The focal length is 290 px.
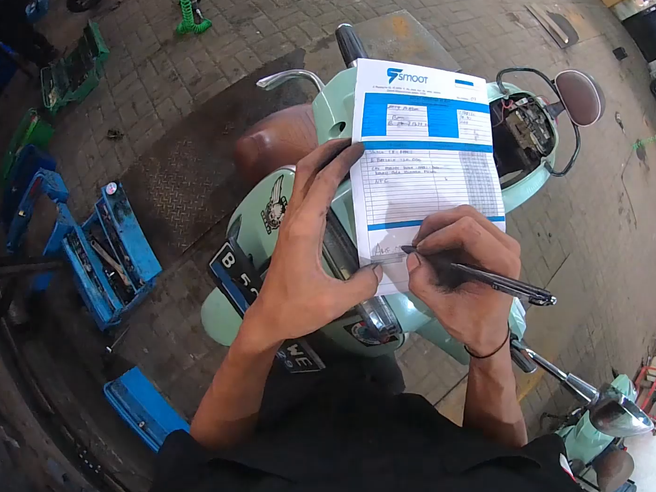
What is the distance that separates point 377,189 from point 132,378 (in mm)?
1542

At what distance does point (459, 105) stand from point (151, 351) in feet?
5.287

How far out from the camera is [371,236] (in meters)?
0.249

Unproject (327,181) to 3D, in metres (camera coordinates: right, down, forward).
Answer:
(-0.001, -0.050, 0.220)

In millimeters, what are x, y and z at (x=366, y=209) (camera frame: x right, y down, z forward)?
(32, -31, 244)

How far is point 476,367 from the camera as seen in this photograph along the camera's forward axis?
0.246 meters

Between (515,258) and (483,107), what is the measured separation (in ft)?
0.546

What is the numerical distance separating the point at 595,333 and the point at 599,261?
0.633 m

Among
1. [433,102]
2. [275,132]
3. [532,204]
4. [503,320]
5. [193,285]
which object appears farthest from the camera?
[532,204]

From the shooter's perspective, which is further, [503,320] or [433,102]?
[433,102]

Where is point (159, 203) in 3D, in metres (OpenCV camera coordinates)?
(-0.861, -0.217, 1.286)

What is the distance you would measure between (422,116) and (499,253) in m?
0.147

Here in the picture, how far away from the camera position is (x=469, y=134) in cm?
24.8

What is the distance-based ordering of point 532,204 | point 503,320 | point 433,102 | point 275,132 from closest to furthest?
point 503,320, point 433,102, point 275,132, point 532,204

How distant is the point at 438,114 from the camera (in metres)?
0.242

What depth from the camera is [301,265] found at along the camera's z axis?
0.700 feet

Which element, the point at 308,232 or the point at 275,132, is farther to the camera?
the point at 275,132

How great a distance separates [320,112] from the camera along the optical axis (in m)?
0.338

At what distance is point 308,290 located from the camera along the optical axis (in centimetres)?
21.4

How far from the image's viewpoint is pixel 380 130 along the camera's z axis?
0.793 feet

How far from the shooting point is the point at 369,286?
21.9 cm

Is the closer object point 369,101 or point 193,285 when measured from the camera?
point 369,101

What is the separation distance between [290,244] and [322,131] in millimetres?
185
